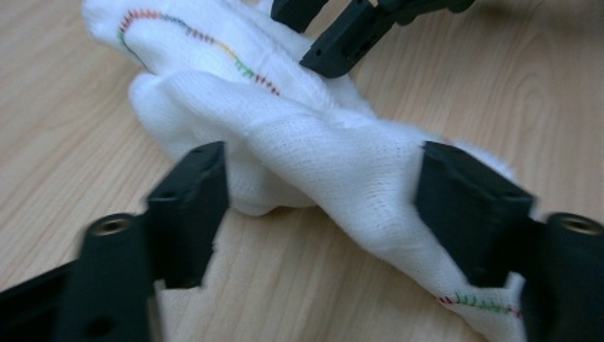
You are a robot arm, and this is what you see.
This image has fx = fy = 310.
Question: How far does the camera sit from the cloth at (314, 143)?
Answer: About 9.5 cm.

Question: Calculate the distance from the cloth at (314, 143) to pixel (29, 136).
Answer: About 17.1 cm.

Question: What distance is pixel (272, 268) from the camera at?
Answer: About 13.2 cm.

